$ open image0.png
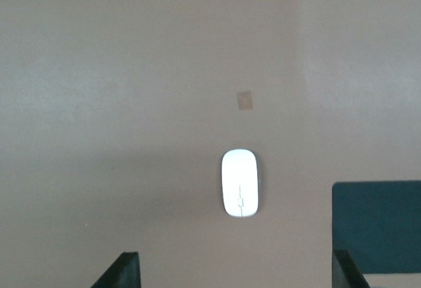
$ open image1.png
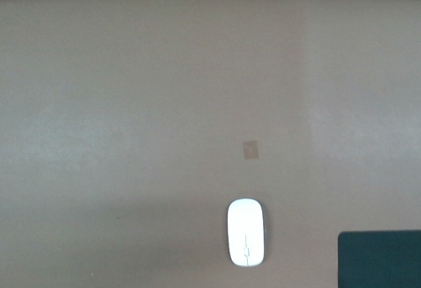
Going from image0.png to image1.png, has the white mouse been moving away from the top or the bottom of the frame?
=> the top
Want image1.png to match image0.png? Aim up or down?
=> down
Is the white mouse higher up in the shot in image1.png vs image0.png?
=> no
